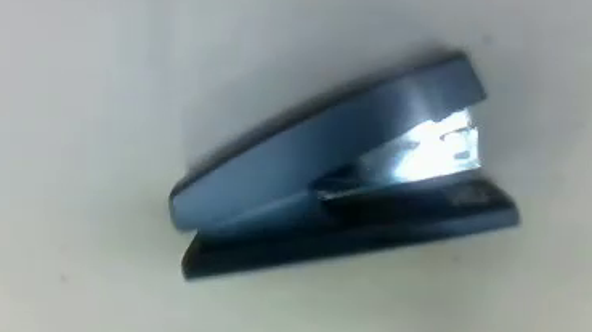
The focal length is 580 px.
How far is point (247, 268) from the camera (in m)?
0.20
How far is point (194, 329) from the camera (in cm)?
24.5
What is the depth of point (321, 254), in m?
0.20
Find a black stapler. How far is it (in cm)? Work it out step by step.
Pixel: (366, 170)
Edges: (170, 205), (476, 141)
Span in pixels = √((476 − 170)² + (205 − 141)²) = 313 px
True span ≈ 10.8 cm
Distance from the camera = focal length × true span / span in pixels = 580 × 10.8 / 313 = 20.0 cm
